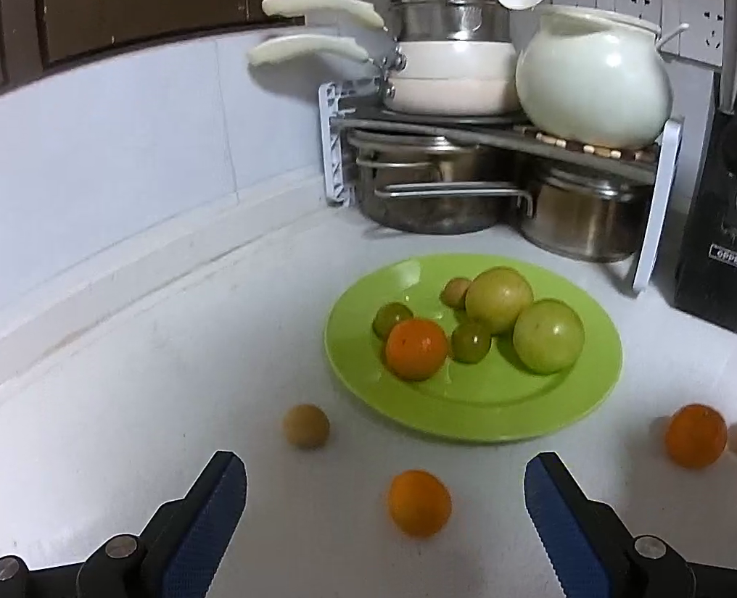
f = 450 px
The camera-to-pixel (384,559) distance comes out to 19 centimeters.
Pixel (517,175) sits 47 centimeters from the camera.
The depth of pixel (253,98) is 47 centimeters.
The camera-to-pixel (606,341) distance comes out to 30 centimeters.
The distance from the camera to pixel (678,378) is 28 centimeters.
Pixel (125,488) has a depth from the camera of 23 centimeters.
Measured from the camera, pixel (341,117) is 51 centimeters away.
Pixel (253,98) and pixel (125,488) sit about 42 centimeters from each other.
